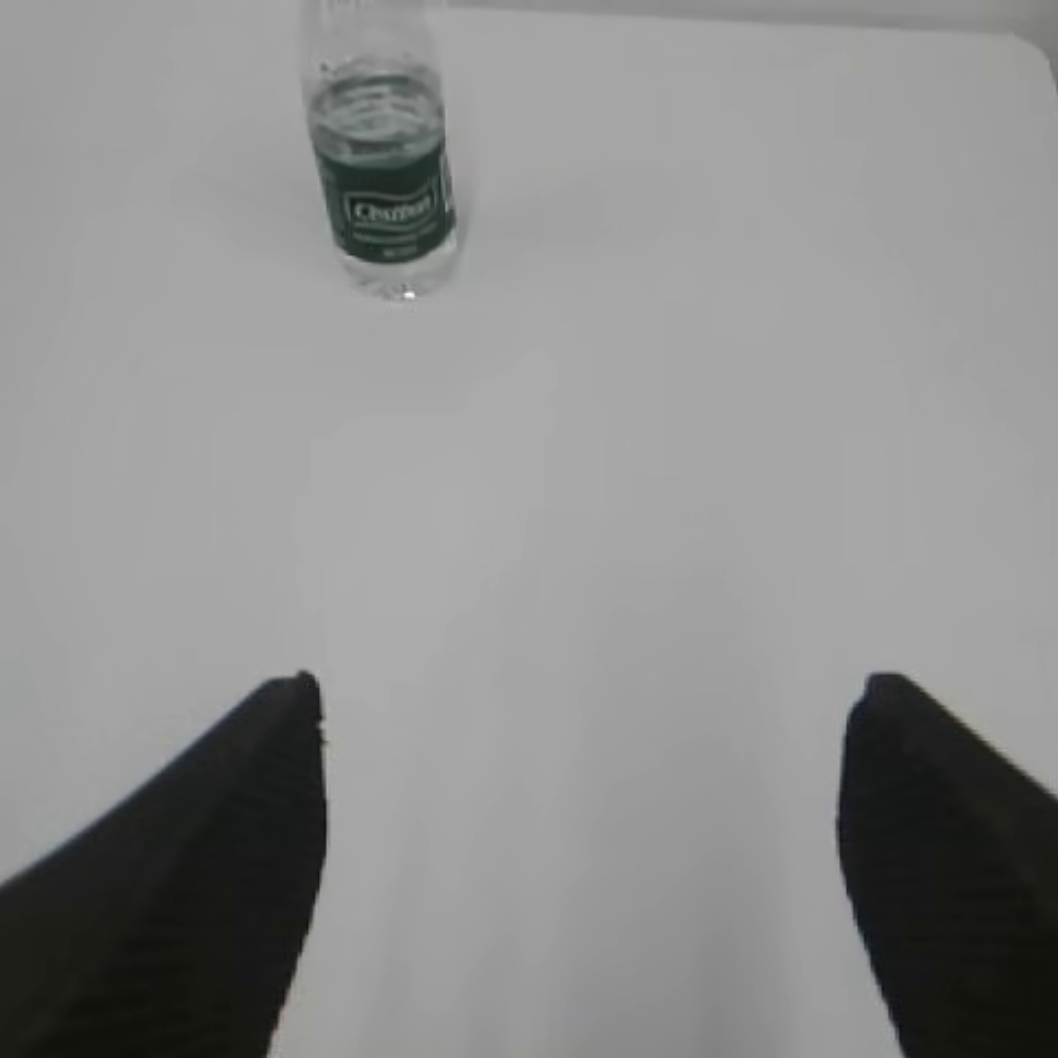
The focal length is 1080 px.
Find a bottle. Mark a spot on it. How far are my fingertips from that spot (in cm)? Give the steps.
Where the fingertips would meet: pixel (578, 715), depth ≈ 12.1 cm
Bottle: pixel (371, 82), depth ≈ 44.5 cm
Ahead = object depth - fingertip depth = 44.5 - 12.1 = 32.4 cm
Right of the fingertips ≈ -8.8 cm
Down from the fingertips ≈ -19.2 cm
Total distance = √(ahead² + right² + down²) = √(32.4² + (-8.8)² + (-19.2)²) = 38.7 cm
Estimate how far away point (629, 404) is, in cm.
48.4
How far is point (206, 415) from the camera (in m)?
0.474
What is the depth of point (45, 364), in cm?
48.8
